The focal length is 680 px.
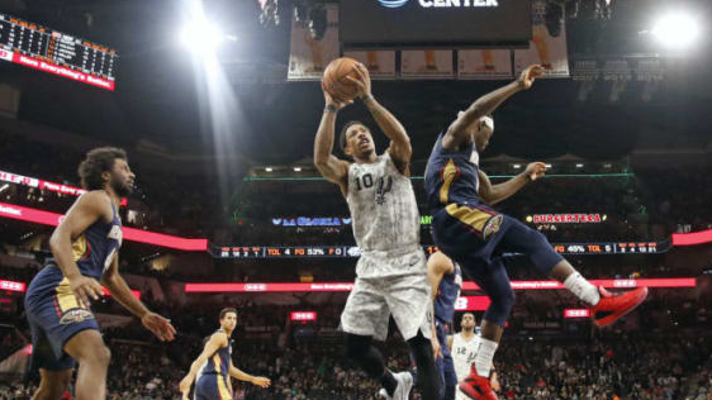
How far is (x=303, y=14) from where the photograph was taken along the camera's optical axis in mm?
17717

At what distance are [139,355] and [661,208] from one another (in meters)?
23.3

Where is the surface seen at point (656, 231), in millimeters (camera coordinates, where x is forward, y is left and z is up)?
(28734, -12589, -1295)

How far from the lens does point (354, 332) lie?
4930mm

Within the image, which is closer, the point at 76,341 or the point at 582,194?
the point at 76,341

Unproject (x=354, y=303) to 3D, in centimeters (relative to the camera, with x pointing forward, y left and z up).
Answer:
(496, 1, -74)

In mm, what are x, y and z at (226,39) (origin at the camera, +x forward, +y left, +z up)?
(20582, 3922, 4842)

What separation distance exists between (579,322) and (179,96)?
63.5 feet

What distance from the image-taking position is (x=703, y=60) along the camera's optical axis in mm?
23221

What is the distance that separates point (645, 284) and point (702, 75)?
8.61m

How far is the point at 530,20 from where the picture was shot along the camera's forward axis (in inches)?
412

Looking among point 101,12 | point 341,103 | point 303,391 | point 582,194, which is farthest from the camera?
point 582,194

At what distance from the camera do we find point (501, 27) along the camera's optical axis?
410 inches

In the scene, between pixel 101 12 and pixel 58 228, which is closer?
pixel 58 228

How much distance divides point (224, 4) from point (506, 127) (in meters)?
16.6

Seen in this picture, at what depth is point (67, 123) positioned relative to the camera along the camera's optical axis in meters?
29.1

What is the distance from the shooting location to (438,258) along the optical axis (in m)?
7.08

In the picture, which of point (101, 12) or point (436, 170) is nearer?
point (436, 170)

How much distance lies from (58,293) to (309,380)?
23399mm

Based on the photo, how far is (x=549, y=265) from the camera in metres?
5.20

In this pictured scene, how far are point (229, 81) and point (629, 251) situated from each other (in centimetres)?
1657

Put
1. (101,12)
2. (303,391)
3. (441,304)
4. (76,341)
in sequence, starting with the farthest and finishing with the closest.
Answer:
(303,391) > (101,12) > (441,304) > (76,341)

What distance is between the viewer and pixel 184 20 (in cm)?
1917
